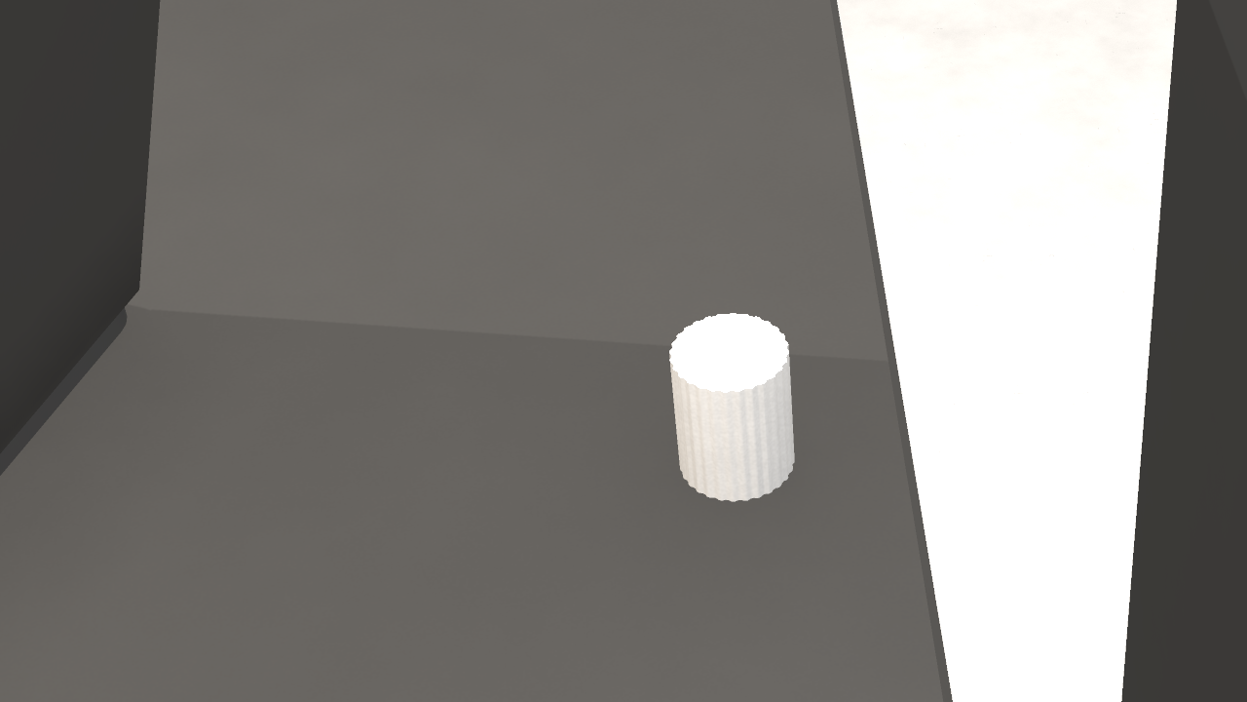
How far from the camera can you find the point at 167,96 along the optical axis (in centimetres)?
63.1

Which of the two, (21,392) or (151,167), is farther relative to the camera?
(151,167)

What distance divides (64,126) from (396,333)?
0.103 m

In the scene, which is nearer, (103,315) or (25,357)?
(25,357)

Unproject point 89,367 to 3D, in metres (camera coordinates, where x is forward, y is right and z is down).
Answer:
(0.547, -0.121, 0.004)

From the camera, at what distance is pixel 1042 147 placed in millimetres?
2027

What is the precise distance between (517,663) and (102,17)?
0.490 feet

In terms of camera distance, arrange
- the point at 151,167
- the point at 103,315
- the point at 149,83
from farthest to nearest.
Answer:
the point at 151,167 > the point at 103,315 > the point at 149,83

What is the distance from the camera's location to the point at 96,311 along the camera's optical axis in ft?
1.765

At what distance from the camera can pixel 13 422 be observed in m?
0.519

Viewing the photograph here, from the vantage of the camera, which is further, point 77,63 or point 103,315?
point 103,315

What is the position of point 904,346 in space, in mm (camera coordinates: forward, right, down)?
(1854, 215, -3)

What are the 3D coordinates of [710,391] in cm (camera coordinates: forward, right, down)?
(48.2, 1.7, 0.8)

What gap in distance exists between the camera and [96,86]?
48.3 centimetres

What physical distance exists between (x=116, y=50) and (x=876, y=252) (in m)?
0.181

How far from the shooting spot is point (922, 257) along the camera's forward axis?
1.932 metres

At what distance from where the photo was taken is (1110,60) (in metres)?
2.113

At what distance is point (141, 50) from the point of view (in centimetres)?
49.7

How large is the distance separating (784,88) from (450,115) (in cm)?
8.5

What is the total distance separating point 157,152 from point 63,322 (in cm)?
10.1

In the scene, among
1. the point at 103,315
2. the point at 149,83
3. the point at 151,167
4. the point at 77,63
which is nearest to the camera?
the point at 77,63

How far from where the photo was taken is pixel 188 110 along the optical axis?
2.050ft

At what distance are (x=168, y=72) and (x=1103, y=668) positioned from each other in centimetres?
109.1
